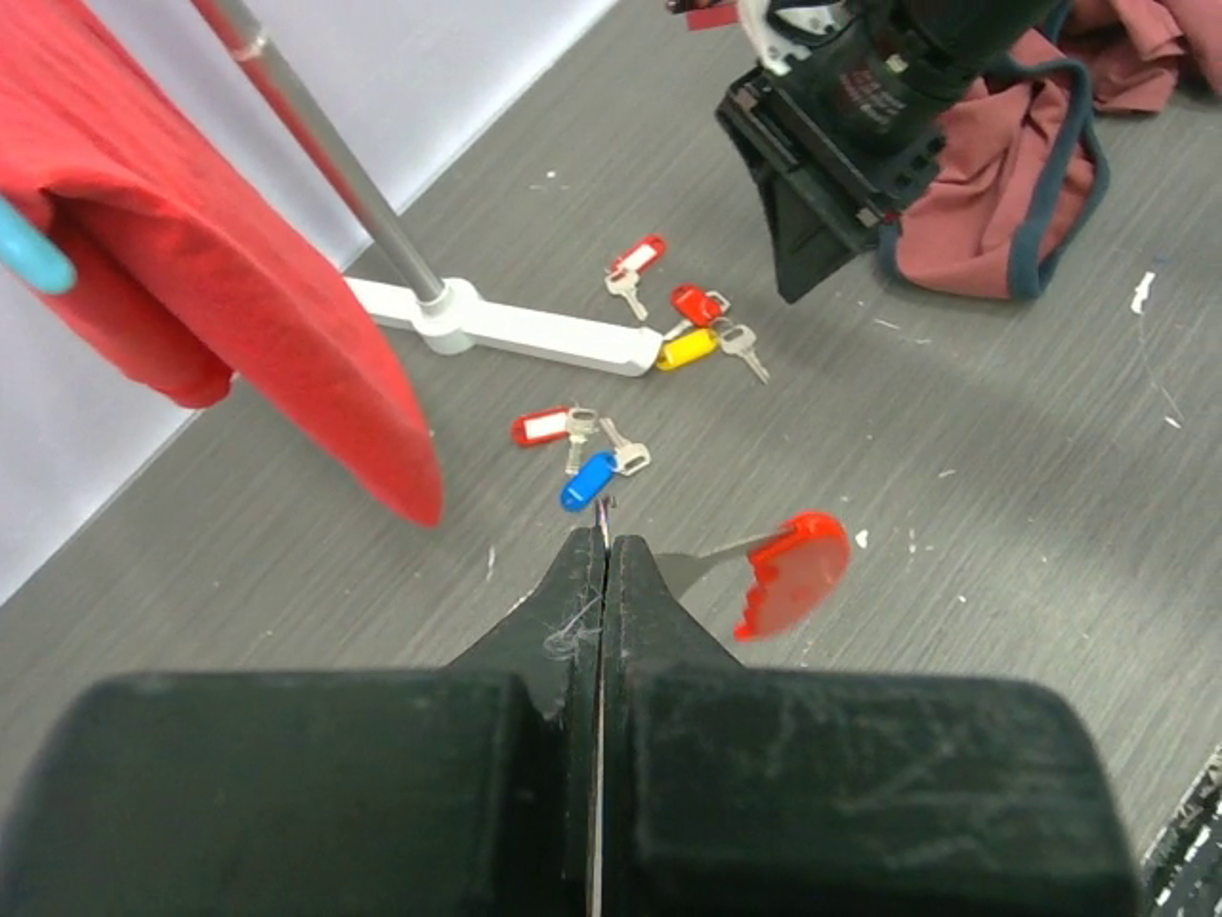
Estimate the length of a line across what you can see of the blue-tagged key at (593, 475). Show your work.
Actual size ≈ 4.9 cm
Edges: (565, 508), (613, 454)
Size in the image = √((613 - 565)² + (508 - 454)²) = 72 px
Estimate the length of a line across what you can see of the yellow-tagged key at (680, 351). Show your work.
Actual size ≈ 4.6 cm
Edges: (657, 362), (716, 335)
Size in the image = √((716 - 657)² + (362 - 335)²) = 65 px
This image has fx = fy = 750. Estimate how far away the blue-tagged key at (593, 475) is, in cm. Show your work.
Depth = focal length × actual size / size in the image = 750 × 4.9 / 72 = 51.0 cm
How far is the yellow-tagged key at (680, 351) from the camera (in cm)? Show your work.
Depth = focal length × actual size / size in the image = 750 × 4.6 / 65 = 53.1 cm
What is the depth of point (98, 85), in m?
0.30
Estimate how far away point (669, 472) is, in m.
0.50
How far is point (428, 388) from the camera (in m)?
0.59
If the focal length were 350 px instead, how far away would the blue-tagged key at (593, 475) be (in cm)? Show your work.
Depth = focal length × actual size / size in the image = 350 × 4.9 / 72 = 23.8 cm
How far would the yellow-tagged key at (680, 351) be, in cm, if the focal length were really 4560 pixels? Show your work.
Depth = focal length × actual size / size in the image = 4560 × 4.6 / 65 = 322.7 cm
